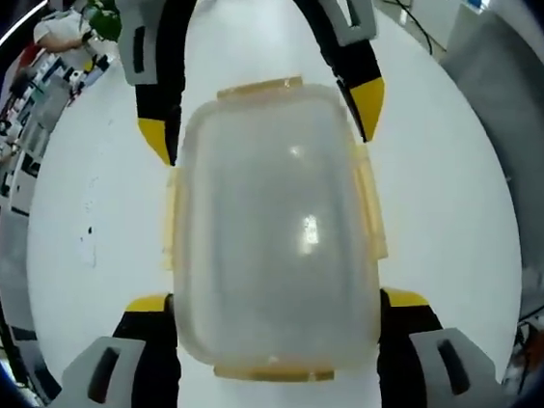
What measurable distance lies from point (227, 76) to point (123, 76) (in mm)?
355

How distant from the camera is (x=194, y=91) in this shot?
0.795 feet

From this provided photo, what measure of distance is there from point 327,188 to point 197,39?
422 mm

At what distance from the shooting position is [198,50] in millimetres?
286

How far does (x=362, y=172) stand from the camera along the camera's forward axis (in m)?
0.167

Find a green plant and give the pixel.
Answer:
[111,12]

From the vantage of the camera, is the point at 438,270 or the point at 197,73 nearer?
the point at 438,270

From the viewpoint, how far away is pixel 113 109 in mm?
289

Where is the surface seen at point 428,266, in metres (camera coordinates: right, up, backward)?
(0.139, -0.057, -0.136)

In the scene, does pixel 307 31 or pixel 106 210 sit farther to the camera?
pixel 307 31

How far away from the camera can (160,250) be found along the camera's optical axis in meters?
0.182

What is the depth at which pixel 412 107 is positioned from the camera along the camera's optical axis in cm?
18.1

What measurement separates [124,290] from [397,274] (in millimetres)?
282

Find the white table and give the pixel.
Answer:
(86,209)

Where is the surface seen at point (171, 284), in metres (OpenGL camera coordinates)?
(-0.097, -0.078, -0.170)

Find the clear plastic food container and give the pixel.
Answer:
(275, 237)

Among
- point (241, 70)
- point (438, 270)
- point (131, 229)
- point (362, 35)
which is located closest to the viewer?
point (362, 35)

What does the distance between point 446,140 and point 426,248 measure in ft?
0.430

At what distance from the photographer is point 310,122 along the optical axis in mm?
186

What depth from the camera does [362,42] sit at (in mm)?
70
